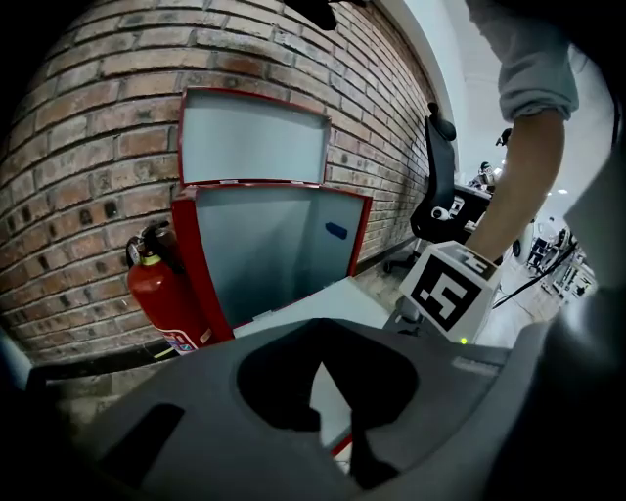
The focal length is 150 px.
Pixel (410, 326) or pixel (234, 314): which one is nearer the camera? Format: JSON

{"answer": "pixel (410, 326)"}

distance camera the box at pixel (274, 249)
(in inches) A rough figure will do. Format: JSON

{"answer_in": 16}

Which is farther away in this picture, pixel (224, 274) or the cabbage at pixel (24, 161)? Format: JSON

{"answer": null}

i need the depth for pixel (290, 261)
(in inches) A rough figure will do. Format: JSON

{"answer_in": 19}

